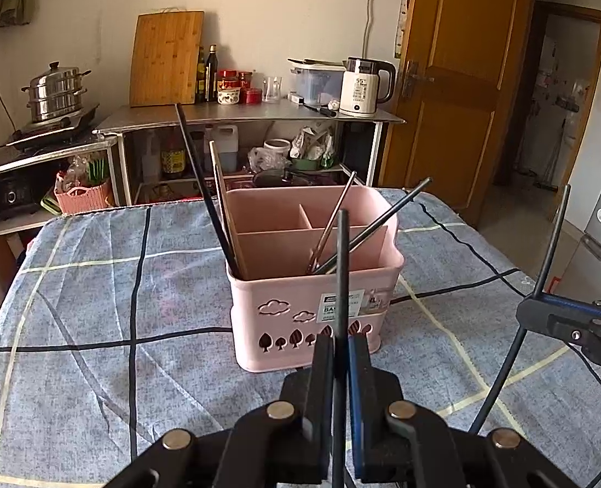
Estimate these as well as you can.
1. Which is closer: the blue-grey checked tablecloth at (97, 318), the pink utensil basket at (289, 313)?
The pink utensil basket is in front.
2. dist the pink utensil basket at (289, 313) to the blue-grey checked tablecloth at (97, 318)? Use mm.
I'd say 231 mm.
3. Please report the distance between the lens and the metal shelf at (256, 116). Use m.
Around 1.165 m.
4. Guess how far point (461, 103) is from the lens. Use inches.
It's 56.7 in away.
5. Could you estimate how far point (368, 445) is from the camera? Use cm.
Around 6.8 cm.
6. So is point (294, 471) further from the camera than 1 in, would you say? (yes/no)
yes
